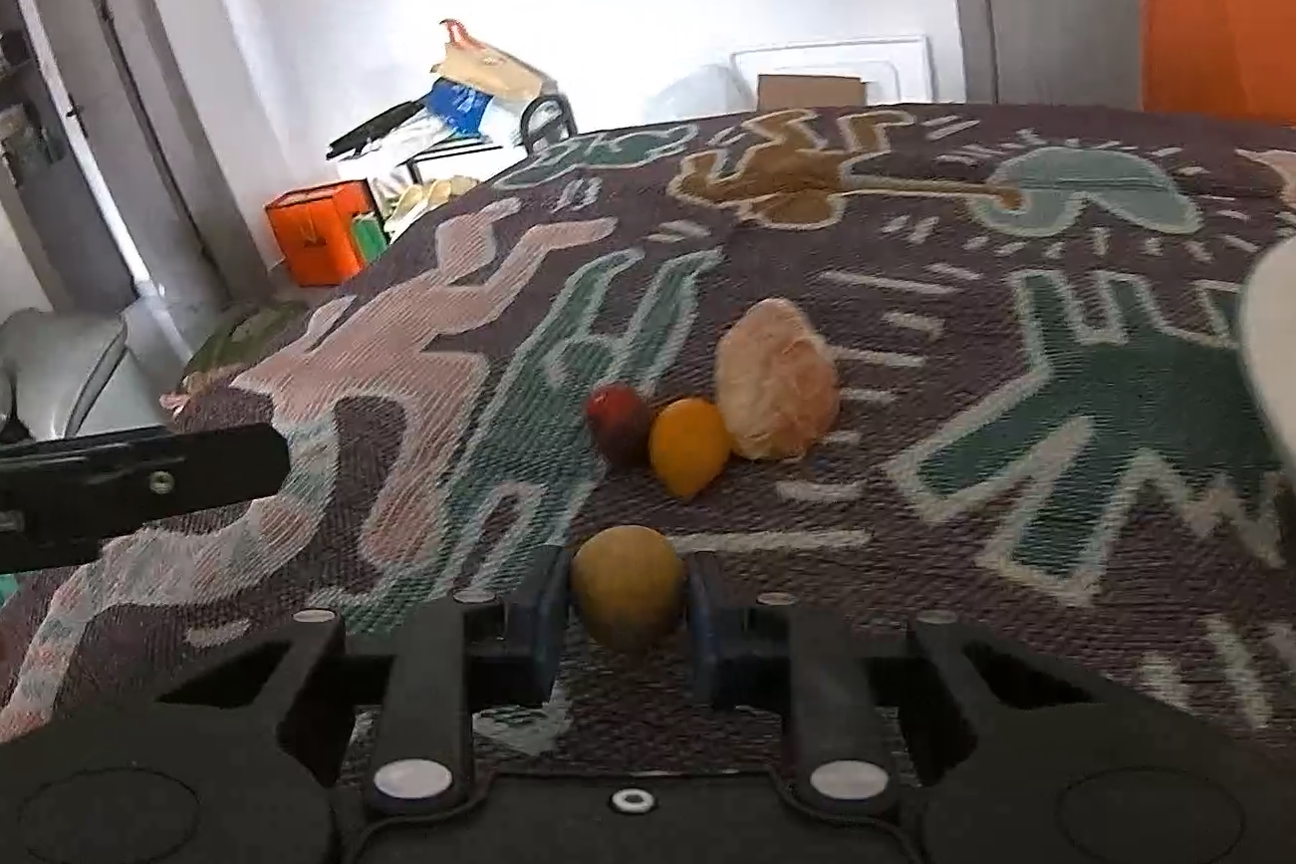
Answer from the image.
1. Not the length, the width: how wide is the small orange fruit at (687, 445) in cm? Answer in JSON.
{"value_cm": 2.5}
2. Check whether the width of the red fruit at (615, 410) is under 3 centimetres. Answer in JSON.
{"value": true}
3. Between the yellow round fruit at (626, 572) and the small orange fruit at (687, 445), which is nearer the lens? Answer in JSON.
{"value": "yellow round fruit"}
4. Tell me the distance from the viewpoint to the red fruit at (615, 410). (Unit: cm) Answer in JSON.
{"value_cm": 21.9}
